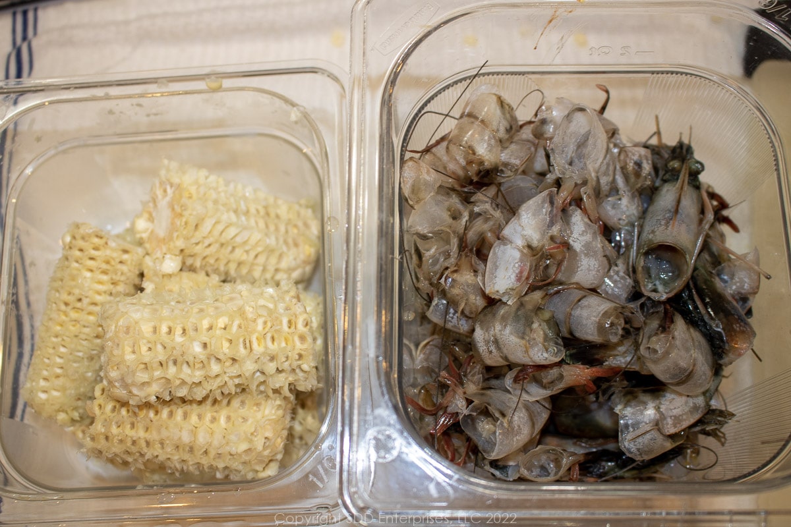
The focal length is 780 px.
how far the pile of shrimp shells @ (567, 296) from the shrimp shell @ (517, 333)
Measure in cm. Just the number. 2.5
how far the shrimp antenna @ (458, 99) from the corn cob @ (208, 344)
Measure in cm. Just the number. 15.3
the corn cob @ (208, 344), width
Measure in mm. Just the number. 44
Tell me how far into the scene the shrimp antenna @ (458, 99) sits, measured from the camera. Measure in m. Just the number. 0.351
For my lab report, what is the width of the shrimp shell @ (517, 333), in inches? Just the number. 0.9
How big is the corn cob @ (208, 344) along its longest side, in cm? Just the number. 8.3
